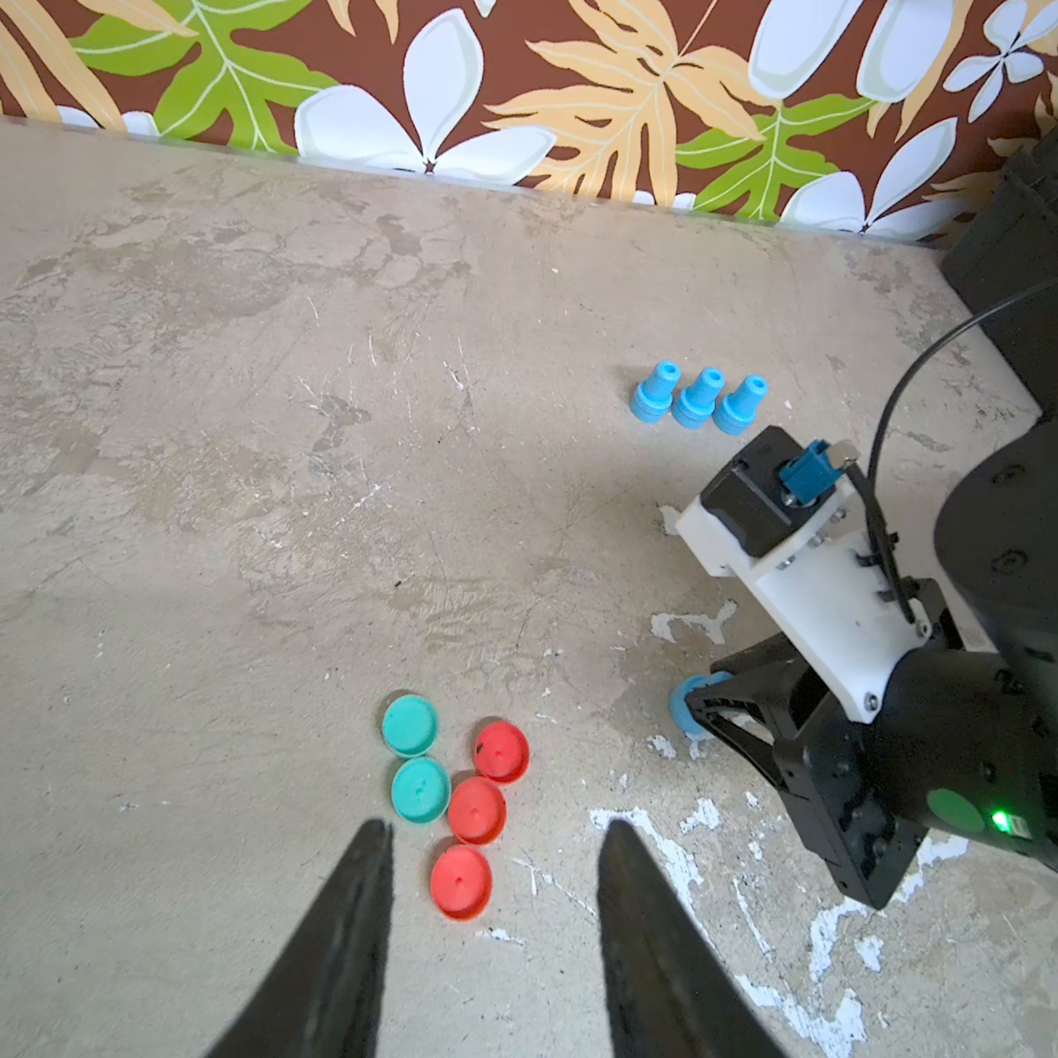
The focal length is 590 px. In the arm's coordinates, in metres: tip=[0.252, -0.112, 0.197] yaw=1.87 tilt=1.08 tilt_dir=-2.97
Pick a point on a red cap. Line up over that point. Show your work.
Red cap: pixel (464, 868)
Spot straight below the gripper: (395, 914)
Gap right in the image: about 0.028 m
Gap up in the image: about 0.015 m
Image right, in the arm's axes = (cos(yaw), sin(yaw)) = (cos(1.87), sin(1.87)) = (-0.295, 0.956)
Image up, in the arm's axes = (-sin(yaw), cos(yaw)) = (-0.956, -0.295)
Move = gap right * image right + gap up * image up = 0.028 * (-0.295, 0.956) + 0.015 * (-0.956, -0.295) = (-0.023, 0.022) m
Goal = tip + move = (0.252, -0.112) + (-0.023, 0.022) = (0.229, -0.090) m
Distance to move = sqrt((-0.023)^2 + 0.022^2) = 0.032 m
Lined up before the move (within 0.02 m)? 0.032 >= 0.02, so no
